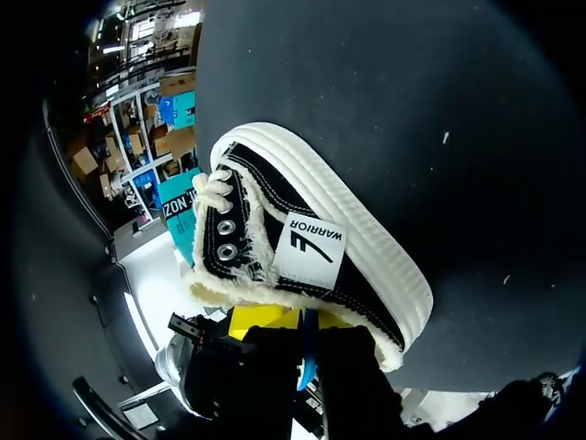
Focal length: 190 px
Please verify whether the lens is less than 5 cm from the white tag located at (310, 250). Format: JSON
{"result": false}
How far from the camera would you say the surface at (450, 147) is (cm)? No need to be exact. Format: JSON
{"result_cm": 6}
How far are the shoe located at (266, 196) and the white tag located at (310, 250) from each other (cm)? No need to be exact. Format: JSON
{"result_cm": 5}
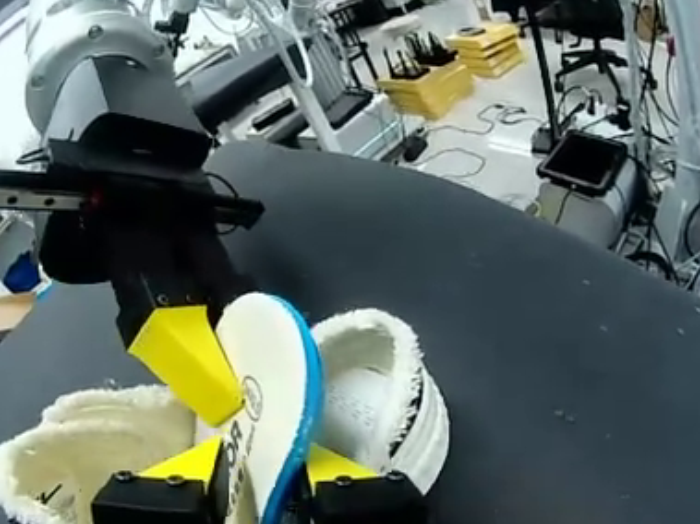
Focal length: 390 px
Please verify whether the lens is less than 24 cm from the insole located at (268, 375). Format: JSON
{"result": true}
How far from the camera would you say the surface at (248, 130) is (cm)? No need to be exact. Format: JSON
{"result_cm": 211}
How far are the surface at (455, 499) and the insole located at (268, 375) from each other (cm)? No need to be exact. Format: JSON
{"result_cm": 9}
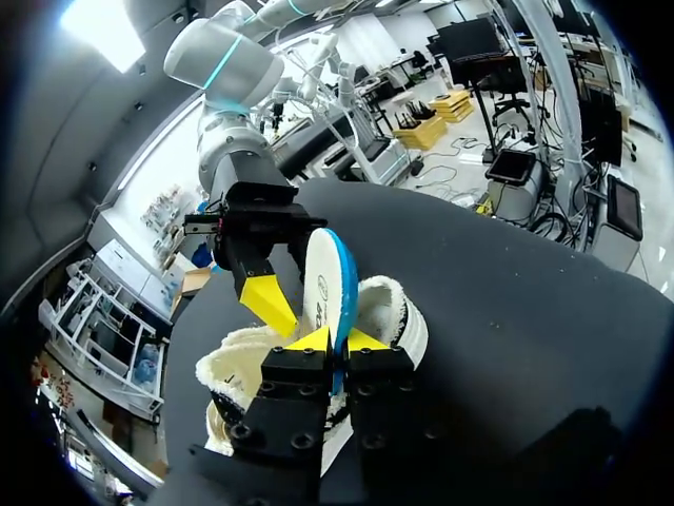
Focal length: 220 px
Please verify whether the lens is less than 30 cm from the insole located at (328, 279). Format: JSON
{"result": true}
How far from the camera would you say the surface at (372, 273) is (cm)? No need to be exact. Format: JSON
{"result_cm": 24}
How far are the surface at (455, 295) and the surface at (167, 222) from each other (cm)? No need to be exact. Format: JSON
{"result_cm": 500}
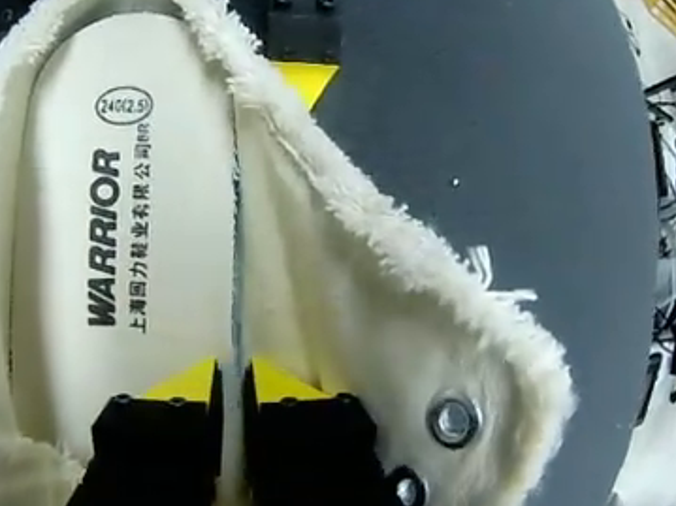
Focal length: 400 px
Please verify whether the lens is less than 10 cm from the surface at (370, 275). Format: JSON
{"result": true}
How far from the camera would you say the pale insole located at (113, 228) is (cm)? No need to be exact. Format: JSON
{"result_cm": 9}
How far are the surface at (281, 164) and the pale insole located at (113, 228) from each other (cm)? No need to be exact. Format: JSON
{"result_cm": 5}
